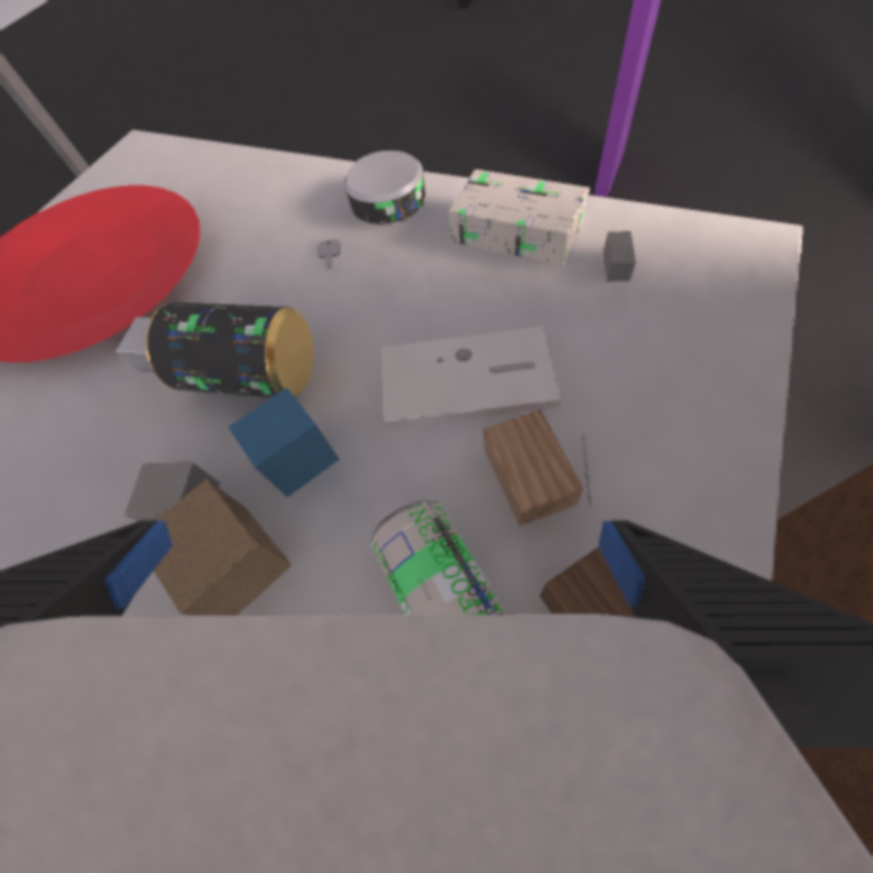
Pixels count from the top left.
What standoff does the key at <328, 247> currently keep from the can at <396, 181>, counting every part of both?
4cm
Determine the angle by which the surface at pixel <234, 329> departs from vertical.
78 degrees
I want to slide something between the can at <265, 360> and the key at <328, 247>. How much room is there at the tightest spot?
10cm
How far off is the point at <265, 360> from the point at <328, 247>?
20cm
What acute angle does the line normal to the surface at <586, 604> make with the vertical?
0 degrees
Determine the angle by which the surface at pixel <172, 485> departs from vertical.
90 degrees
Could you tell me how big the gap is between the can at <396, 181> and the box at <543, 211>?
5cm
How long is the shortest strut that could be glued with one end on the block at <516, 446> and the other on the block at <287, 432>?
11cm
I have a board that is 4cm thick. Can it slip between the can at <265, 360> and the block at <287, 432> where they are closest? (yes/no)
no
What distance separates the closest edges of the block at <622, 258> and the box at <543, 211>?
3cm
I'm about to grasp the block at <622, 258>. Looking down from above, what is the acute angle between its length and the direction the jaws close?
84 degrees
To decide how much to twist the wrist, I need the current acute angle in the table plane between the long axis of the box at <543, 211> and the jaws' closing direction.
25 degrees
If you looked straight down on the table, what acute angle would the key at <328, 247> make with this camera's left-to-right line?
85 degrees
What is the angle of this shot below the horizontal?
61 degrees
